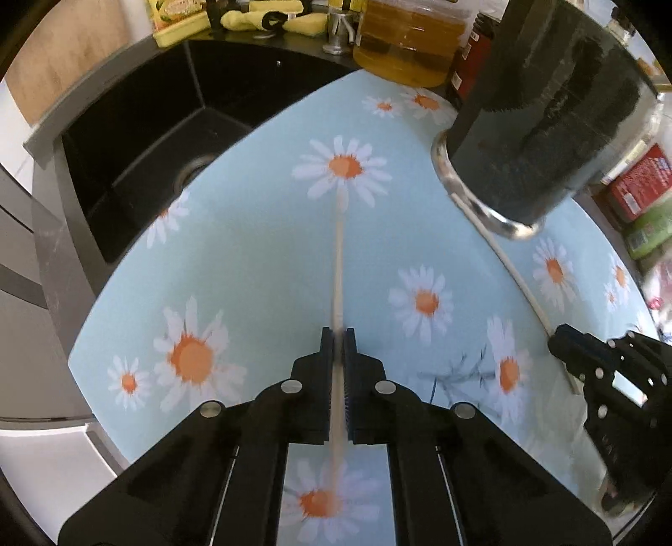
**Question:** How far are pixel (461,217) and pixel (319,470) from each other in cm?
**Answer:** 18.0 centimeters

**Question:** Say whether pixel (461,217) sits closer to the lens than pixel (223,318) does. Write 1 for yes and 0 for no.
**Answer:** 0

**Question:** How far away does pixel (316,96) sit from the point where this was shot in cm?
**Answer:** 19.3 centimeters

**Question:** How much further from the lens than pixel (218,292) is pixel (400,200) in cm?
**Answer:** 2.8 centimeters

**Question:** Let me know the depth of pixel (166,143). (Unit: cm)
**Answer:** 41.0 centimeters

